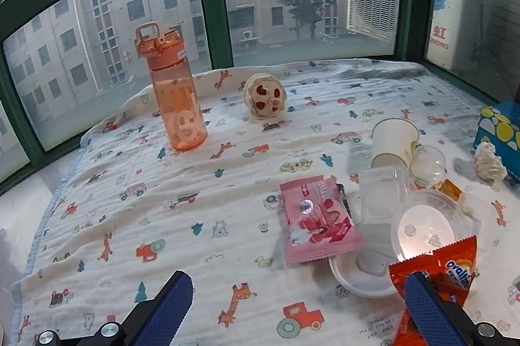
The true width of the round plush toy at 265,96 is 3.1 in.
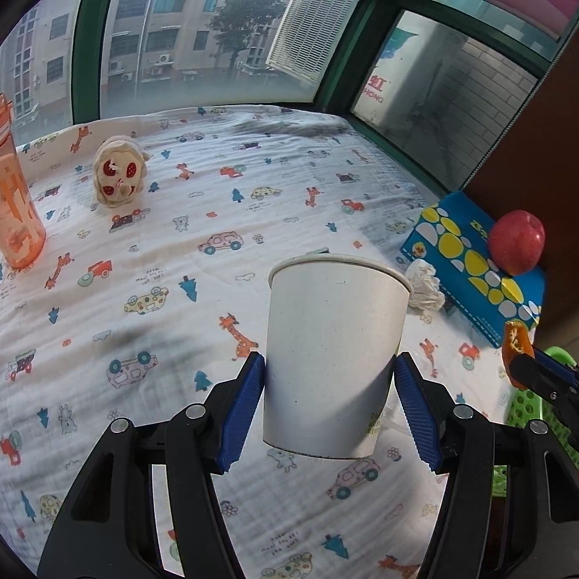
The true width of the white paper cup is 2.2 in.
